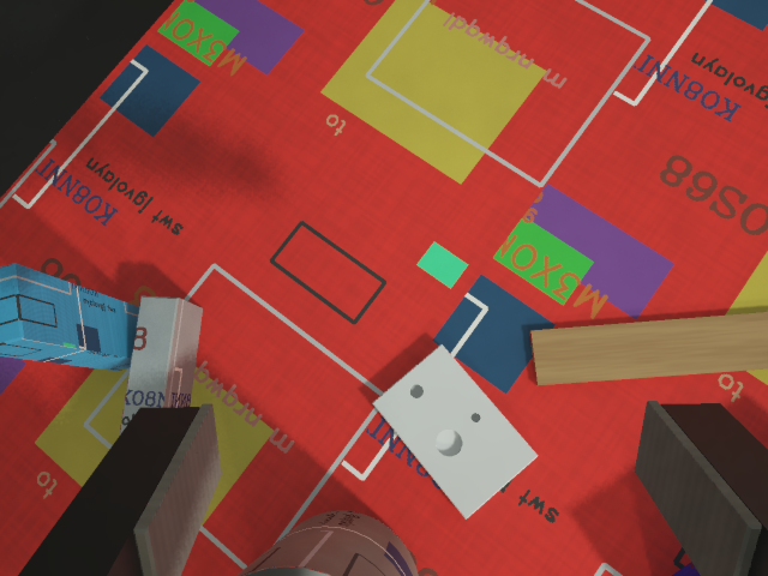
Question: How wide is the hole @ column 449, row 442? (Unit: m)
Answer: 0.012

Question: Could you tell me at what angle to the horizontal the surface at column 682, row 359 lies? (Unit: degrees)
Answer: 0

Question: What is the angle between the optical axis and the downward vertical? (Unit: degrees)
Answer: 13

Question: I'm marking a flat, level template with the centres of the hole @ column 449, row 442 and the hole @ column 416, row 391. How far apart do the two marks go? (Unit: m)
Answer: 0.028

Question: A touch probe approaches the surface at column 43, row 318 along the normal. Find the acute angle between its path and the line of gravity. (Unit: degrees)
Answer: 90

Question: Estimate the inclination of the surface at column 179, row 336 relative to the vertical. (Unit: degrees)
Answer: 1

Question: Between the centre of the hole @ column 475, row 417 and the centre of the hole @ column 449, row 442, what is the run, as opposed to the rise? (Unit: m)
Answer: 0.017

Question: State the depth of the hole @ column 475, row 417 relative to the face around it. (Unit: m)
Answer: 0.004

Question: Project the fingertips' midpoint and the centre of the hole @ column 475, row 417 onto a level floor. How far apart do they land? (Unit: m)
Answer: 0.021

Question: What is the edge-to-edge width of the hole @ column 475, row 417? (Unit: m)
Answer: 0.004

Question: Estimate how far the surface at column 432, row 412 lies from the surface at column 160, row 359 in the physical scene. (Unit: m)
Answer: 0.131

